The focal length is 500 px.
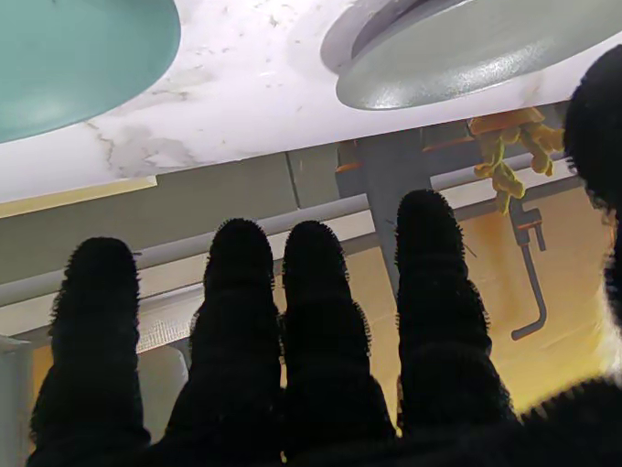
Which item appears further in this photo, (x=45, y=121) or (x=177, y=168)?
(x=177, y=168)

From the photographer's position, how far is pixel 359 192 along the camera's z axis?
571 mm

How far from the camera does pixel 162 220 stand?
51.0cm

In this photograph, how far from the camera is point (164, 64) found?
174 millimetres

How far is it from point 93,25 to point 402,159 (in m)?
0.452

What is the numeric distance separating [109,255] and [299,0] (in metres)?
0.132

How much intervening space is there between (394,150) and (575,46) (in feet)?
0.904

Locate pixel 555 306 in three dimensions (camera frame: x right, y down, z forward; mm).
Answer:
(324, 95, 670)

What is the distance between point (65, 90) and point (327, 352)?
152 mm

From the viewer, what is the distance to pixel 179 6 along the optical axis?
17.9 centimetres

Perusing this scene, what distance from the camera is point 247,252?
12.9 centimetres

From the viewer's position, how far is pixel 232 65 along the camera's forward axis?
0.245 meters

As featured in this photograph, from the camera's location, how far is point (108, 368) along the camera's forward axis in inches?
4.35

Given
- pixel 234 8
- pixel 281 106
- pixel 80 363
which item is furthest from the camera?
pixel 281 106

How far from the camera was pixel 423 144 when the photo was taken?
0.575 meters

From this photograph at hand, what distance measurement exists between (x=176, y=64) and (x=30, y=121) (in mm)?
67

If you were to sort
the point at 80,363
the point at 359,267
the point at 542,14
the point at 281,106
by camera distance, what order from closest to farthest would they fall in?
the point at 80,363, the point at 542,14, the point at 281,106, the point at 359,267

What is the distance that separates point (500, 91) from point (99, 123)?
1.091ft

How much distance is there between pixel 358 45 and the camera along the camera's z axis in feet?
0.843

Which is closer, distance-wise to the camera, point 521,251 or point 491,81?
point 491,81

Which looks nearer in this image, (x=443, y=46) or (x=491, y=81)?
(x=443, y=46)

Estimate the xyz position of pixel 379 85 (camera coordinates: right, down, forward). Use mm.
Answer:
(41, -88, 290)

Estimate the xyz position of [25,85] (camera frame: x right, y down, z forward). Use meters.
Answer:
(-0.111, -0.057, 0.189)
